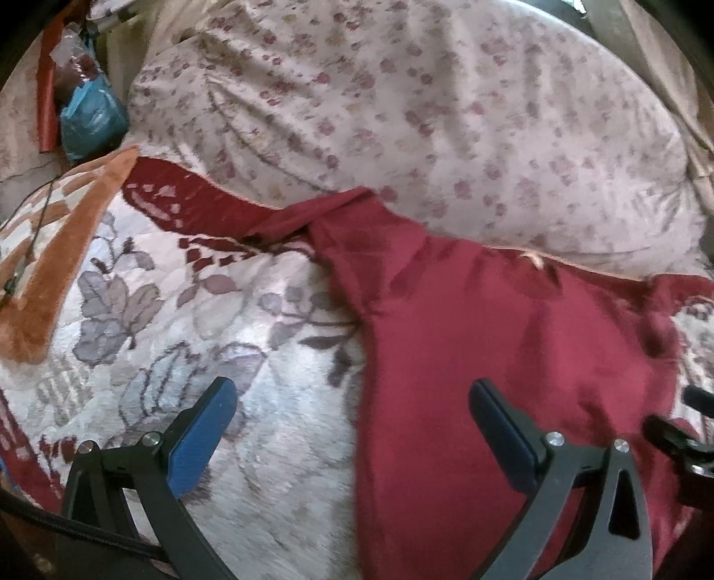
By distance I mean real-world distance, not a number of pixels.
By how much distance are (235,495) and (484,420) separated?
5.46 inches

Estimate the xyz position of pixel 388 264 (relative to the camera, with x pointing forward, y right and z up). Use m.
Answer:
(0.234, 0.031, 0.030)

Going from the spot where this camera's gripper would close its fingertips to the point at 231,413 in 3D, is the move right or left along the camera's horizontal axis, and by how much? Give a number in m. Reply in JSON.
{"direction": "left", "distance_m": 0.052}

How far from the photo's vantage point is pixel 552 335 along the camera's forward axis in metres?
0.194

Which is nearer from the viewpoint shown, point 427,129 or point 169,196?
point 169,196

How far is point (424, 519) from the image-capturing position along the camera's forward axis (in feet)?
0.354

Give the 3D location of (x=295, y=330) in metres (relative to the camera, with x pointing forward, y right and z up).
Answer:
(0.215, -0.046, -0.025)

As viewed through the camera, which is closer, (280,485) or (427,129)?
(280,485)

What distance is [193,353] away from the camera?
0.193 m

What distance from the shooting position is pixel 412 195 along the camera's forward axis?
374 millimetres

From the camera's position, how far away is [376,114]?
1.164ft

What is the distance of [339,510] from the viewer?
11.8cm

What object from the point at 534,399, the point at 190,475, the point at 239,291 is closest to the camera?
the point at 190,475

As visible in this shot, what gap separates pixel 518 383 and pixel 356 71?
48.2 cm

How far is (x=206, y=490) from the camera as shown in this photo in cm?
11.3

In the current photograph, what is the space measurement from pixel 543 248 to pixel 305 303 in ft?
1.290

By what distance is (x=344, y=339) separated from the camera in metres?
0.211

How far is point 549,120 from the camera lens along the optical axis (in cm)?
31.0

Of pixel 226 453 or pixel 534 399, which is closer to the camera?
pixel 226 453

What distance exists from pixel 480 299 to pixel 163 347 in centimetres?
29.7

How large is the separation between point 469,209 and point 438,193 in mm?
54

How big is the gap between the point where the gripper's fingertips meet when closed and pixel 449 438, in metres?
0.077

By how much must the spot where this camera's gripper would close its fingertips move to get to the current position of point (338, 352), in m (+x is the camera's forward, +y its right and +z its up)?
(0.070, -0.011, -0.005)

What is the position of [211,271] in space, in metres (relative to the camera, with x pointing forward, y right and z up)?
(0.291, -0.166, 0.033)

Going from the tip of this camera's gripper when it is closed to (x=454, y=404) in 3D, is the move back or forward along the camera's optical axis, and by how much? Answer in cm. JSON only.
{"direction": "forward", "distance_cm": 2.8}

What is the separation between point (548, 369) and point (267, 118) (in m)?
0.497

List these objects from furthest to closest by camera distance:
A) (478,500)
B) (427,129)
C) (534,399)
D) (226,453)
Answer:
(427,129) > (534,399) > (226,453) > (478,500)
